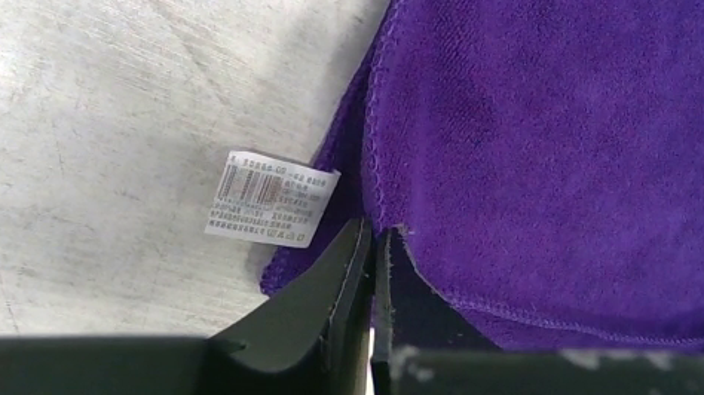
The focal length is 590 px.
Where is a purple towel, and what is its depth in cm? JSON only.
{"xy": [609, 95], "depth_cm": 20.0}
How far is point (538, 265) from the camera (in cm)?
21.7
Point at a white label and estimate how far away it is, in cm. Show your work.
Pixel: (269, 199)
Endpoints: (218, 190), (322, 214)
Size in the image = √((322 - 218)² + (214 - 190)²) = 107 px
Actual size ≈ 3.1 cm
Distance = focal length · actual size / size in the image = 590 · 3.1 / 107 = 17.1 cm
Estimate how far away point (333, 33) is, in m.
0.15
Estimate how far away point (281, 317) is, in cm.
8.6
